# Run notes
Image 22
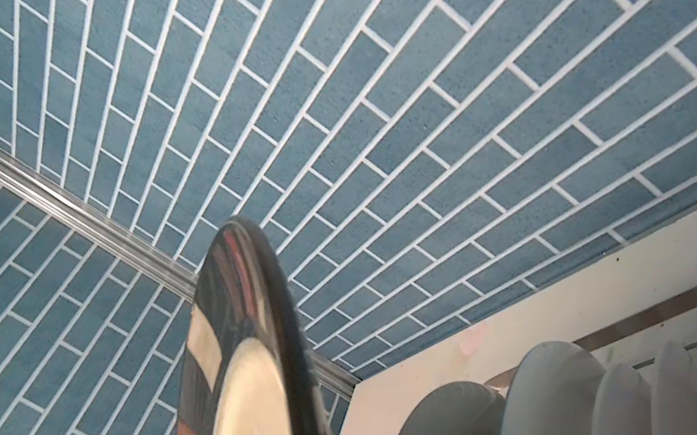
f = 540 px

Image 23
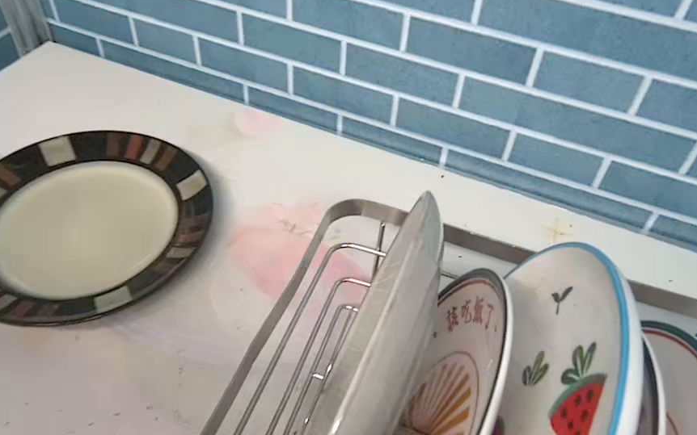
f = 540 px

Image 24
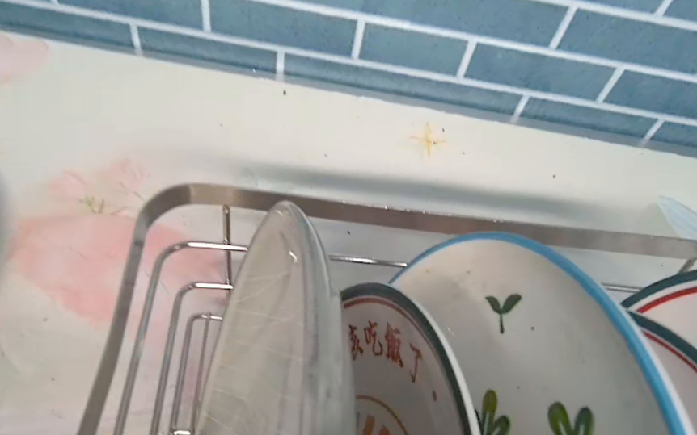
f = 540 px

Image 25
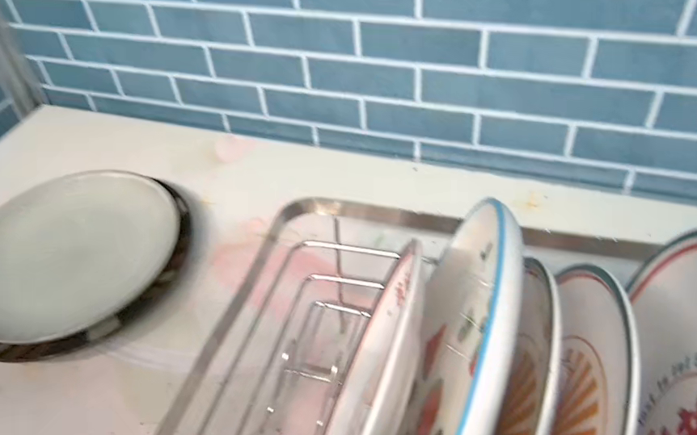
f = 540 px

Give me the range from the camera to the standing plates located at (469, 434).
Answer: 0.172 metres
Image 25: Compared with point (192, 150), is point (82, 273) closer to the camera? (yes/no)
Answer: Yes
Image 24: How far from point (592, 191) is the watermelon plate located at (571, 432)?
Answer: 0.334 metres
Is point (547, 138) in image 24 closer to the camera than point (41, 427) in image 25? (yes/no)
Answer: No
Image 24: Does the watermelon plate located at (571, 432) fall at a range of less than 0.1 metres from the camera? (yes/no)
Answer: No
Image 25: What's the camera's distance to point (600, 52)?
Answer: 0.497 metres
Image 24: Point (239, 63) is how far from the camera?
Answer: 0.495 metres
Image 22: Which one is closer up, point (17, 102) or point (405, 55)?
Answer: Point (405, 55)
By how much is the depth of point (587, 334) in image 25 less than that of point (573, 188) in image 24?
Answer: 0.202 metres
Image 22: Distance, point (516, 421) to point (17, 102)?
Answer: 0.799 metres
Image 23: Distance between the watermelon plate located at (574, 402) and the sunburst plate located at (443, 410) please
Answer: 0.067 metres
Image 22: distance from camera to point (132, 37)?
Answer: 0.625 metres
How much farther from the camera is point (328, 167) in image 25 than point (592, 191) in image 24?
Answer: 0.158 metres
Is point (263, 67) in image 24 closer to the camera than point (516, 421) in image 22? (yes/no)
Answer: No
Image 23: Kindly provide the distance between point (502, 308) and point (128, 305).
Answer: 0.291 metres
